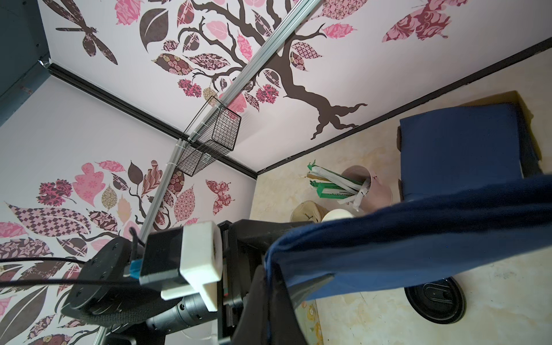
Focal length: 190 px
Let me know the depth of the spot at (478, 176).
The spot at (478, 176) sits 36.6 cm from the camera.
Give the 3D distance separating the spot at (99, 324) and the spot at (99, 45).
The spot at (99, 324) and the spot at (99, 45) are 76.5 cm apart.
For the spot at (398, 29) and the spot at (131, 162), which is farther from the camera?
Of the spot at (398, 29) and the spot at (131, 162), the more remote from the camera is the spot at (131, 162).
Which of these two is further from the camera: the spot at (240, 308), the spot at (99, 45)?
Between the spot at (240, 308) and the spot at (99, 45), the one lying at greater depth is the spot at (99, 45).
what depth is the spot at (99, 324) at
By my estimate, the spot at (99, 324) is 20.1 cm from the camera.
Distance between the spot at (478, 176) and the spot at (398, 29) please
Measured in 3D, the distance from the spot at (478, 176) to the spot at (398, 29) is 36.1 cm.
